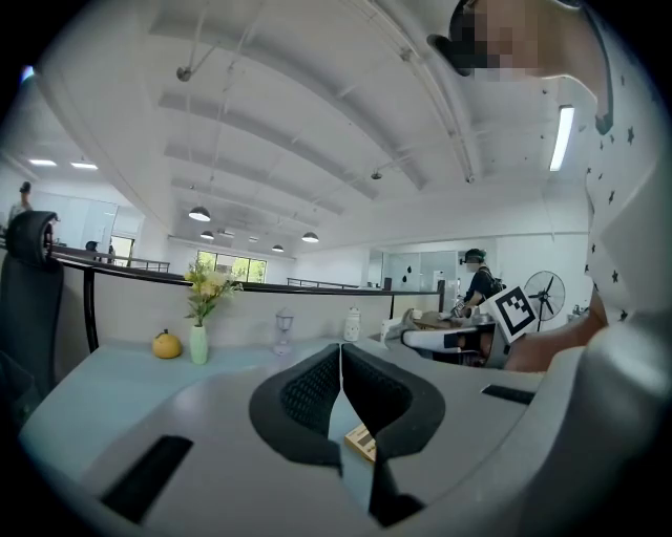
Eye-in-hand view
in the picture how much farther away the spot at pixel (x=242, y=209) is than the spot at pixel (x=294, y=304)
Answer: 405 cm
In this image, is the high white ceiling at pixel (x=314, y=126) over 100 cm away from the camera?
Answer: yes
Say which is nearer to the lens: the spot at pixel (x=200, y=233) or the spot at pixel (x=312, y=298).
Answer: the spot at pixel (x=312, y=298)
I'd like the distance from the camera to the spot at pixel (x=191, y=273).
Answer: 39 cm
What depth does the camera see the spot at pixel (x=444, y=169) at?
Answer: 272 cm
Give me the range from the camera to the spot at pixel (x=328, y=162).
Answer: 323 cm
